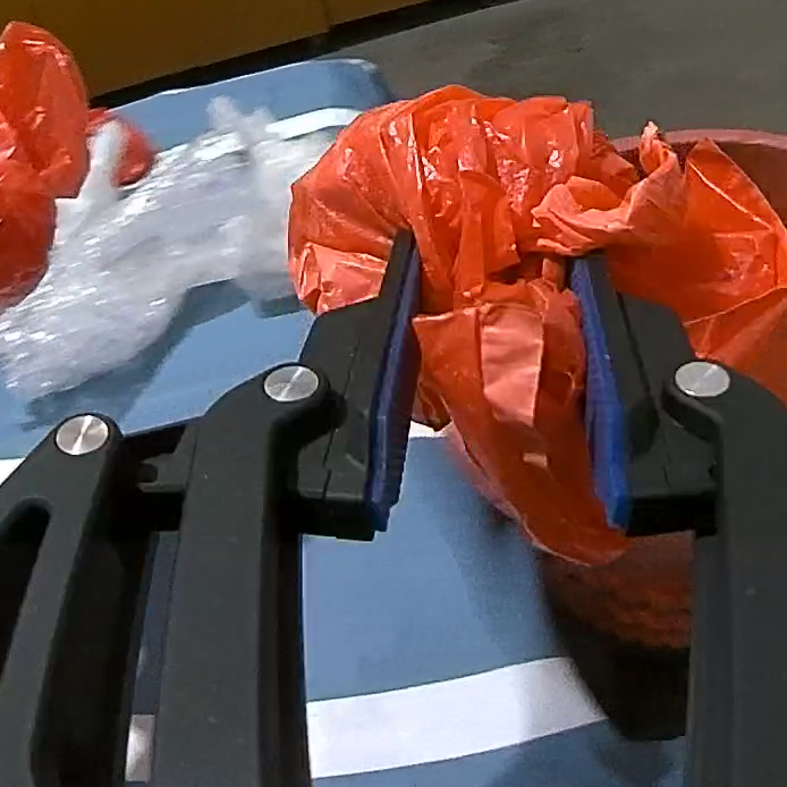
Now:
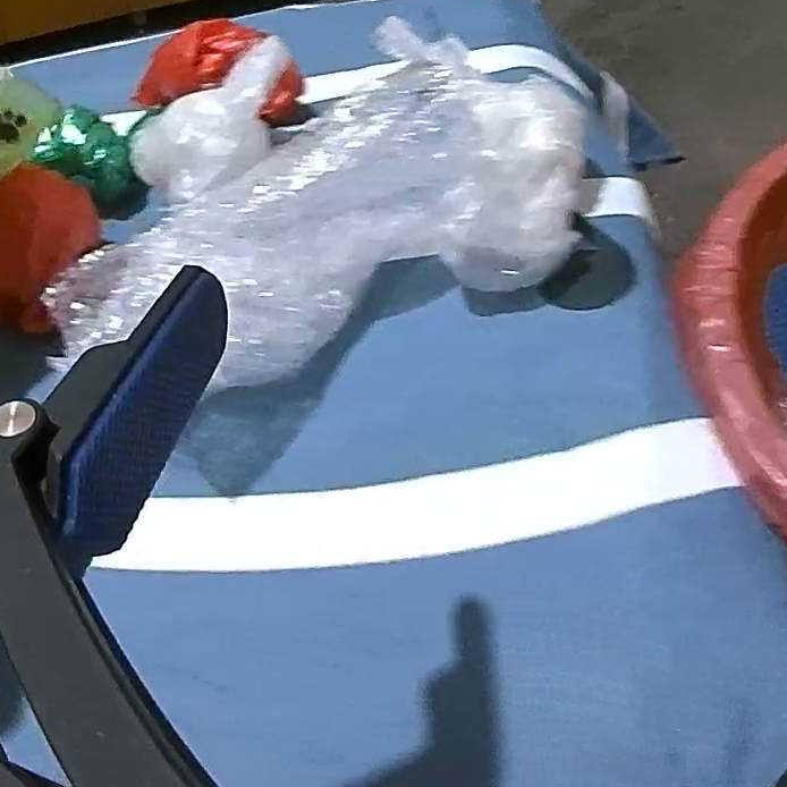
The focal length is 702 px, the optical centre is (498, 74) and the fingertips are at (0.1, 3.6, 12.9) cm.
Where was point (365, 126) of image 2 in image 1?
[171, 181]
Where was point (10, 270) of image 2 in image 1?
out of view
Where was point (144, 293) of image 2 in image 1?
[31, 313]
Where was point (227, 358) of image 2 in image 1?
[82, 352]
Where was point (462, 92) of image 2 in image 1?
[257, 152]
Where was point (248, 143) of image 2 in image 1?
[102, 200]
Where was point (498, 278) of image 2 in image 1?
[271, 288]
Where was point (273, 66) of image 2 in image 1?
[117, 141]
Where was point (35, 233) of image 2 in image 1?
out of view
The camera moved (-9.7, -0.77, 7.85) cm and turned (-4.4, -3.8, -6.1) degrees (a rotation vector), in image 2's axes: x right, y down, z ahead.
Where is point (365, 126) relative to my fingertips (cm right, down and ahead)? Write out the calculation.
In image 1: (171, 181)
Lens distortion: too large to triangulate
Depth ~ 26.2 cm
Right of the camera = (x - centre x) * depth / focal length = (365 - 498) * 26.2 / 702 = -5.0 cm
Down from the camera = (y - centre y) * depth / focal length = (126 - 74) * 26.2 / 702 = 1.9 cm
From the fingertips = (right, down, depth) - fingertips = (-5.0, 1.9, 26.2) - (0.1, 3.6, 12.9) = (-5.1, -1.7, 13.3) cm
Would the fingertips close on that exact spot? no
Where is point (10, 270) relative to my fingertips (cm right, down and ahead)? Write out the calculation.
In image 1: out of view, so can't triangulate
Depth ~ 22.7 cm
Right of the camera ~ -19.9 cm
Down from the camera ~ 8.0 cm
From the fingertips = (right, down, depth) - fingertips = (-19.9, 8.0, 22.7) - (0.1, 3.6, 12.9) = (-20.0, 4.4, 9.8) cm
Would the fingertips close on that exact spot? no
